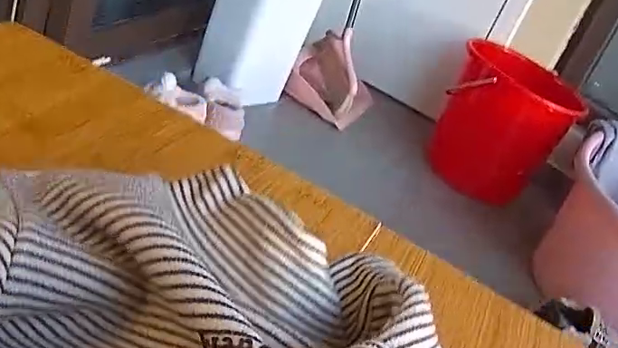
Which side is the white bin near (272, 19) on compared to the red bucket near (503, 132) in the image, right or left? left
Relative to the white bin near (272, 19), is the red bucket near (503, 132) up or down in the image? down
Quick check: is the red bucket near (503, 132) less than 60cm wide? Return a boolean. true
